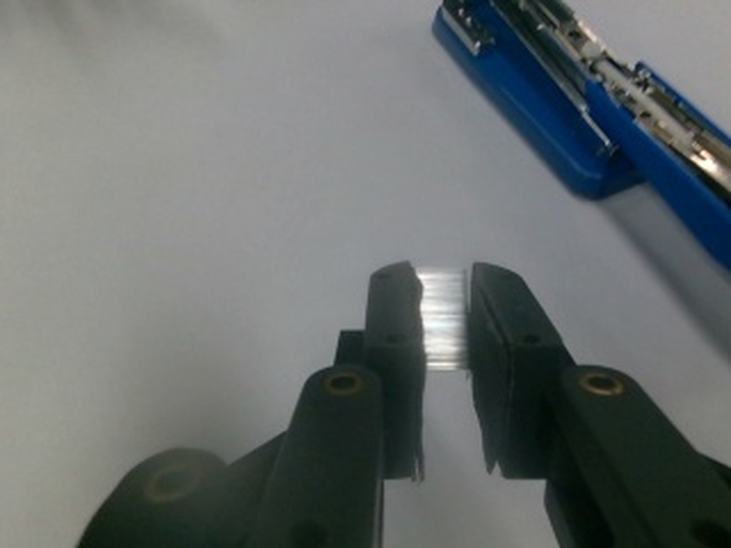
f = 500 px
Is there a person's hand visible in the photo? No, there is no hand in view.
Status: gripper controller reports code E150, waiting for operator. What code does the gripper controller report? E150
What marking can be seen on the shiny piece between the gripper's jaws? Fine parallel lines
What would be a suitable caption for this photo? A dark gripper holds a shiny metal piece above a pale surface.
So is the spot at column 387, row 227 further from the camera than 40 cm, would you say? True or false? False
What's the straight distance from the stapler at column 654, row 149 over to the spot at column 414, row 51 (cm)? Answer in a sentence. The straight-line distance between the stapler at column 654, row 149 and the spot at column 414, row 51 is 13.1 cm.
